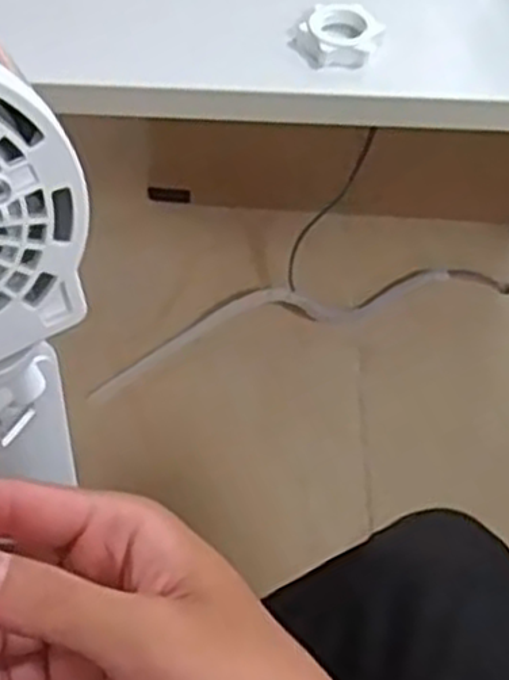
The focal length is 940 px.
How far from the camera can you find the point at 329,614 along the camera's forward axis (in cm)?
65.9

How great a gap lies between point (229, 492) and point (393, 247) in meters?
0.609

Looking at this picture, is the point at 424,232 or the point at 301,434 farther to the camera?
the point at 424,232

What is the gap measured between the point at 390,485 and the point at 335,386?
159 mm

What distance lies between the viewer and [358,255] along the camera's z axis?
1.608m

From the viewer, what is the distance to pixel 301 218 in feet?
5.218

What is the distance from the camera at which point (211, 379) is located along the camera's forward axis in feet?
4.377

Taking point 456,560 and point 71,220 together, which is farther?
point 456,560

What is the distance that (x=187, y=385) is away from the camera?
52.85 inches

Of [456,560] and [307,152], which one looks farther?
[307,152]

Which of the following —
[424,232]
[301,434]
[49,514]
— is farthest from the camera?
[424,232]

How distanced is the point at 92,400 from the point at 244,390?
0.241 m

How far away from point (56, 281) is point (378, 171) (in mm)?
1444

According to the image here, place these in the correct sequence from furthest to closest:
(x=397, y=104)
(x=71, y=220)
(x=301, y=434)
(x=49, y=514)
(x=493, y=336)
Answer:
1. (x=493, y=336)
2. (x=301, y=434)
3. (x=397, y=104)
4. (x=71, y=220)
5. (x=49, y=514)

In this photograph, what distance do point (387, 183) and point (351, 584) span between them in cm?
116.2

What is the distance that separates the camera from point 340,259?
159.7 cm

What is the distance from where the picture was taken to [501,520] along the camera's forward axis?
134.8 cm

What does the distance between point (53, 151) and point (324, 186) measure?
51.07 inches

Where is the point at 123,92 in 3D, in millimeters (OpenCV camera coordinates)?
(-85, -161, 598)

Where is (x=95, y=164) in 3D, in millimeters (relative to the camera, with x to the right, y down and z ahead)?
(-273, -301, 1578)

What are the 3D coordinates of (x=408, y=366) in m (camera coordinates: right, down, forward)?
(0.228, 0.038, 1.447)

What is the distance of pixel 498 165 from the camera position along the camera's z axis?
1.605 meters

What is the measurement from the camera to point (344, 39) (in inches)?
24.28
